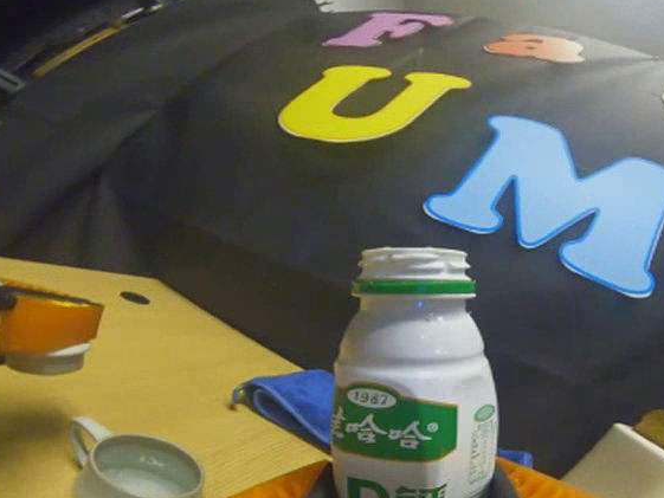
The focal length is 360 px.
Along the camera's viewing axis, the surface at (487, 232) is 46.6 cm out.
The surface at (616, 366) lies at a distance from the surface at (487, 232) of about 28.4 cm.
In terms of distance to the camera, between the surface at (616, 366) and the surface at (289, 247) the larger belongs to the surface at (289, 247).
